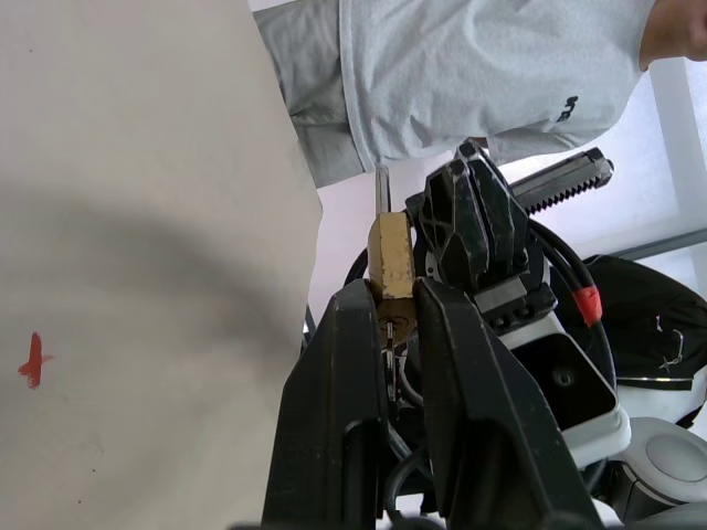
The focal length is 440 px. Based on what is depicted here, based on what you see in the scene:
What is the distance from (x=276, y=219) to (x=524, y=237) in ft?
1.01

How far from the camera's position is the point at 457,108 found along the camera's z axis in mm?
696

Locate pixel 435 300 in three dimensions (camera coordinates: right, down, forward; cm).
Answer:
(1.6, 0.7, 8.4)

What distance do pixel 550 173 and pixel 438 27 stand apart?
567mm

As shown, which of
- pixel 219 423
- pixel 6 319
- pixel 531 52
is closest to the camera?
pixel 6 319

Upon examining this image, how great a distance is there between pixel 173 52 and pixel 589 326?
0.30 meters

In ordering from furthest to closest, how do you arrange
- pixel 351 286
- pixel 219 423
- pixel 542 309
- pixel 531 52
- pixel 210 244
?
pixel 531 52 → pixel 210 244 → pixel 219 423 → pixel 542 309 → pixel 351 286

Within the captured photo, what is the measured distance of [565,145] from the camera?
0.78 meters

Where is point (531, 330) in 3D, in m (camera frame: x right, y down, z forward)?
(0.068, 0.026, 0.167)

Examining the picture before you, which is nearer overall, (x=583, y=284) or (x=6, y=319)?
(x=6, y=319)

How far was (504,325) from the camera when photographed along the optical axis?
0.17 metres

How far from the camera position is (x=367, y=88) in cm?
68.6

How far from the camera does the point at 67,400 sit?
134 mm

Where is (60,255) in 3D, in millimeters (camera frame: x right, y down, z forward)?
(-100, -3, 147)

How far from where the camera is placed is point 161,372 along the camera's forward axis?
182 mm

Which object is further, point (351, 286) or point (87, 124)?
point (87, 124)

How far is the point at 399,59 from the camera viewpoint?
2.190 ft

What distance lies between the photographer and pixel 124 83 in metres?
0.22

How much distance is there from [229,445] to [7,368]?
119mm

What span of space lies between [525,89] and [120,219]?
670 millimetres

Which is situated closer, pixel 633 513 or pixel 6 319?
pixel 6 319

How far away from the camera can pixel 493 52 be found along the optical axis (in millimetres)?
654

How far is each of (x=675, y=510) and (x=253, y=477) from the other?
24.3cm
